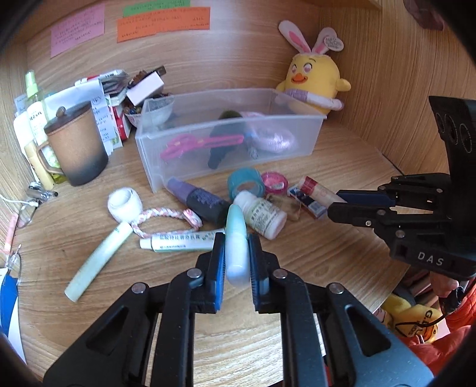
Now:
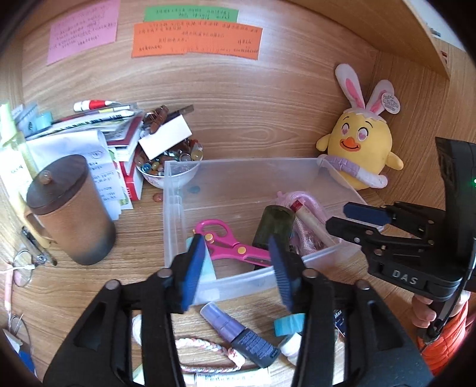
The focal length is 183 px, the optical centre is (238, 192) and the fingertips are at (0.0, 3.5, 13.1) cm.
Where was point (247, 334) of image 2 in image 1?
[199, 189]
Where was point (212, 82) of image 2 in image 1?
[177, 51]
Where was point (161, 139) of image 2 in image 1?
[142, 89]
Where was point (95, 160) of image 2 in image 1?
[94, 106]
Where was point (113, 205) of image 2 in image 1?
[107, 145]
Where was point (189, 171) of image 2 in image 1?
[165, 108]
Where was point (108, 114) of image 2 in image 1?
[104, 75]
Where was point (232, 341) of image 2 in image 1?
[187, 198]
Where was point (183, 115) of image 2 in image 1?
[157, 73]
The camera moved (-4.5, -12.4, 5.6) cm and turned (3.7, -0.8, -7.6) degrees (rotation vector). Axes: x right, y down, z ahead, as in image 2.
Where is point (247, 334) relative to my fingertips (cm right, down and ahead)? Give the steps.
Same point in image 1: (199, 189)
Lens distortion: too large to triangulate
Depth ≈ 12.9 cm
Right of the camera ≈ 0.8 cm
Down from the camera ≈ 12.8 cm
Offset = (right, down, depth) - fingertips = (0.8, 12.8, 12.9) - (0.0, 3.5, 13.1) = (0.8, 9.3, -0.2) cm
Between the fingers? no
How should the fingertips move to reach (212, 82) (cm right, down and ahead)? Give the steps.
Same point in image 1: (177, 51)
Lens distortion: too large to triangulate
Depth ≈ 26.3 cm
Right of the camera ≈ -4.3 cm
Down from the camera ≈ -18.3 cm
Offset = (right, down, depth) - fingertips = (-4.3, -18.3, 26.3) - (0.0, 3.5, 13.1) = (-4.3, -21.8, 13.2) cm
Between the fingers? no
